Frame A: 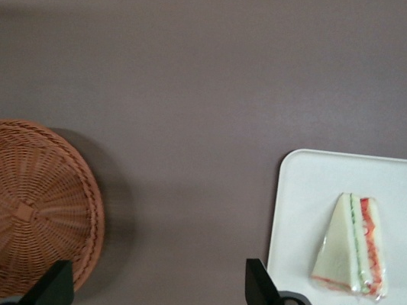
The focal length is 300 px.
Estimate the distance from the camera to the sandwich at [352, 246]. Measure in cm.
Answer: 40.5
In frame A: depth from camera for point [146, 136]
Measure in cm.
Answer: 46.3
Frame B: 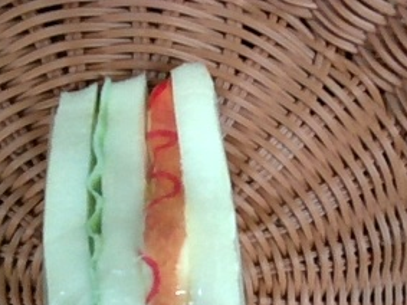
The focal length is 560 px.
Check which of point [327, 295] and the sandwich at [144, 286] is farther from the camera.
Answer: point [327, 295]
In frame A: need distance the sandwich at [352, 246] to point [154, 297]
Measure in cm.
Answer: 31.1
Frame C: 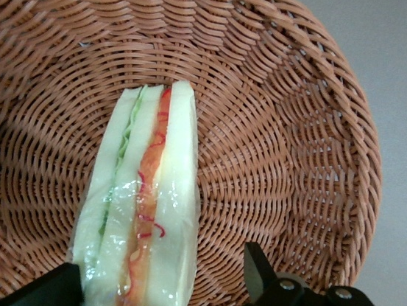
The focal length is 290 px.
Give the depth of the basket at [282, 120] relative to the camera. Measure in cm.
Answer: 20.6
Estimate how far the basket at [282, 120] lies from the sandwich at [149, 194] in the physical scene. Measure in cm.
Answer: 11.5
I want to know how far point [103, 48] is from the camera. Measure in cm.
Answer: 18.6
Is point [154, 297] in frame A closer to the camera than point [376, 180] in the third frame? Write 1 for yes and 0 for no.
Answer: 0
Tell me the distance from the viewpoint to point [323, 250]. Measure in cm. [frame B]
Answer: 19.6
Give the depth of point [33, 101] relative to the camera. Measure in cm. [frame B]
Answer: 18.8
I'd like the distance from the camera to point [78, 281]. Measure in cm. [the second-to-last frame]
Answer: 13.5
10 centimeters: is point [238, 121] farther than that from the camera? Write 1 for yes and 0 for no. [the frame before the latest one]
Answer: 1
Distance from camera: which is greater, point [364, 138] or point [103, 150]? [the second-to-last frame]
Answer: point [364, 138]
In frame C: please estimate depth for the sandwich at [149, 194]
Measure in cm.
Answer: 14.0
